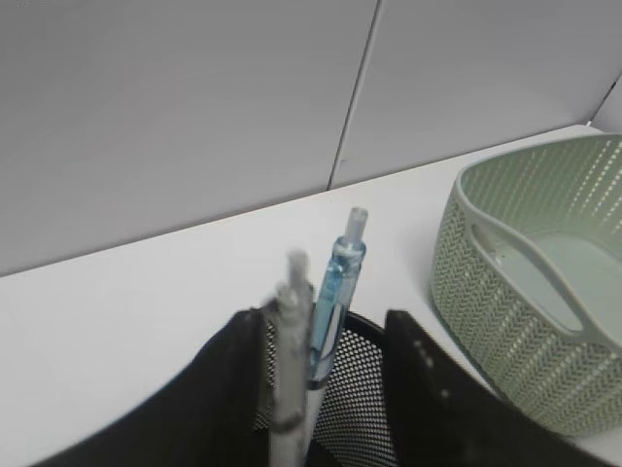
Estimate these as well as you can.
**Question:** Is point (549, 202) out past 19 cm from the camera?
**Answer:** yep

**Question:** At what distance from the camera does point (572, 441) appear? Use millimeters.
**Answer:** It's 263 mm away.

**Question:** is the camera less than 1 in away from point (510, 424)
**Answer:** nope

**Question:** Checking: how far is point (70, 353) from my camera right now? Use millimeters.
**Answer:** About 249 mm from the camera.

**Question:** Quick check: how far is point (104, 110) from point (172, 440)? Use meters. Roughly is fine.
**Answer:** Roughly 0.22 m.

